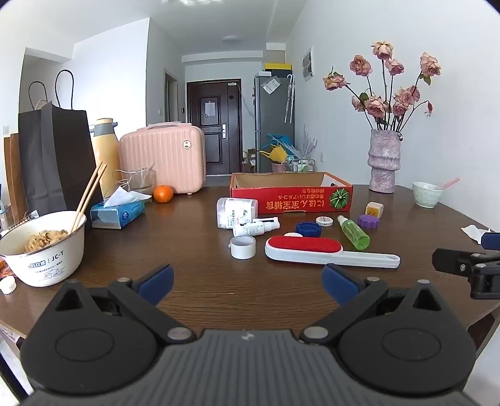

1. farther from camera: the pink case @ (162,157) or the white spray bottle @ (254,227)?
The pink case.
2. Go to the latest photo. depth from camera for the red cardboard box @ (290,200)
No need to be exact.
23 inches.
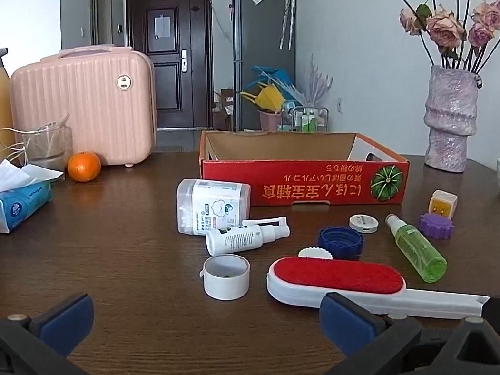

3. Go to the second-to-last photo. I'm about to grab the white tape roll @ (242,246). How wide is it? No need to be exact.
2 inches.
